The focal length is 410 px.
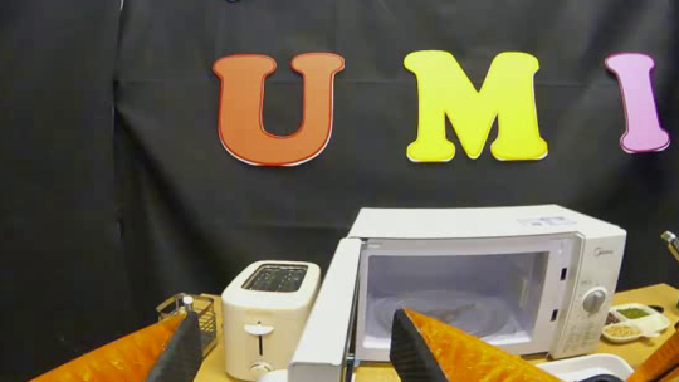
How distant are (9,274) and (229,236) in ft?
1.683

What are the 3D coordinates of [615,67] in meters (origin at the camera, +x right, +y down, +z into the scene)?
(0.702, -0.322, 0.792)

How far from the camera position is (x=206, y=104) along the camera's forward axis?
0.874 metres

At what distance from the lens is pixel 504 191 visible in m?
0.859

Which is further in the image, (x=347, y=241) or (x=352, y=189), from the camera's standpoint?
(x=352, y=189)

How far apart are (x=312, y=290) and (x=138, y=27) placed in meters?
0.821

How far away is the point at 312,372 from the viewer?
0.674ft

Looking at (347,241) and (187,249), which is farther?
(187,249)

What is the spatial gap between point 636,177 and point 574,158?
0.656 feet

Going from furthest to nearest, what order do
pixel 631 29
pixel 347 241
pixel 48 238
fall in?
1. pixel 631 29
2. pixel 48 238
3. pixel 347 241

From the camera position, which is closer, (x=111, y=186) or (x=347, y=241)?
(x=347, y=241)

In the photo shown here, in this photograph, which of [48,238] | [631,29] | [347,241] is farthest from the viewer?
[631,29]

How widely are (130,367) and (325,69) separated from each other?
864 millimetres

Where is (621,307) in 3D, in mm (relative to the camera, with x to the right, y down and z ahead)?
(578, 289, 647)

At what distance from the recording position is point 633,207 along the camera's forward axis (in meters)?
0.806

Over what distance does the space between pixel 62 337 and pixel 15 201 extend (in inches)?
14.43

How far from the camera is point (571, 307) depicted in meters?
0.475

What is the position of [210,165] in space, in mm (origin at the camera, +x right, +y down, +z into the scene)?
(-293, -63, 882)

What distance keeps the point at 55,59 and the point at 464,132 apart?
3.040 ft

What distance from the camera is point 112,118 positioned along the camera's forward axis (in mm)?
825

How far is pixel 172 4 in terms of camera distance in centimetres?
84.3

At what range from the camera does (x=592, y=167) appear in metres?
0.820

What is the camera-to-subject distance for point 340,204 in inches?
34.79
